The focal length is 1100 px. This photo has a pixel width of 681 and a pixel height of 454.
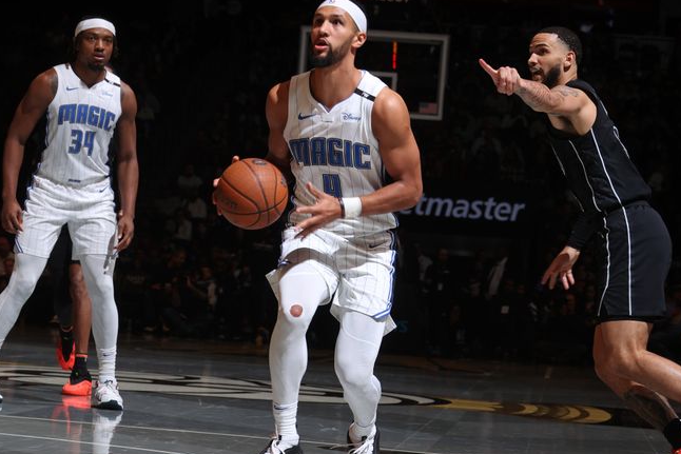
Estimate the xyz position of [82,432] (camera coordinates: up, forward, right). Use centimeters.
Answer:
(-94, 507, -118)

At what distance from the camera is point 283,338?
14.1 ft

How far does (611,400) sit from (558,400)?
0.56 m

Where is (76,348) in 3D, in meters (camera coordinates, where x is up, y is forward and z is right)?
(-0.73, 6.64, -1.59)

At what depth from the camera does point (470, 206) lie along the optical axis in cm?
1477

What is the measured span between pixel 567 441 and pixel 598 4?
21.1m

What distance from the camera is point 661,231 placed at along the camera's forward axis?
4693 mm

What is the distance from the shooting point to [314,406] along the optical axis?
22.2 feet

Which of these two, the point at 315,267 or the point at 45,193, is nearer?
the point at 315,267

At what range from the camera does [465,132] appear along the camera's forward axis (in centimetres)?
1736

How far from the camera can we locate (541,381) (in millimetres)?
10122

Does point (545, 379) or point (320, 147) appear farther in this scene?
point (545, 379)

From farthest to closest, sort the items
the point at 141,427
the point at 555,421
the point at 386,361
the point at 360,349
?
the point at 386,361
the point at 555,421
the point at 141,427
the point at 360,349

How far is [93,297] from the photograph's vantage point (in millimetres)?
6215

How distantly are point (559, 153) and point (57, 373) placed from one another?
4417mm

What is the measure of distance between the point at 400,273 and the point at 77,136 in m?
6.80

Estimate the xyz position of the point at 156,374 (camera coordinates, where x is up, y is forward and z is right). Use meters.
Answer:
(-1.09, 8.19, -1.36)

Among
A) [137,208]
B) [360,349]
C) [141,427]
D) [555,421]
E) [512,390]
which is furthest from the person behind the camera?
[137,208]

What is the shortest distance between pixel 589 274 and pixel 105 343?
29.9 feet

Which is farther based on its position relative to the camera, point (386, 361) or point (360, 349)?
point (386, 361)

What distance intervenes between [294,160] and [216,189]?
0.39 metres

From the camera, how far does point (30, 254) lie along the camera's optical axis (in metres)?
6.06

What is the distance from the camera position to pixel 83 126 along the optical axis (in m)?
6.20
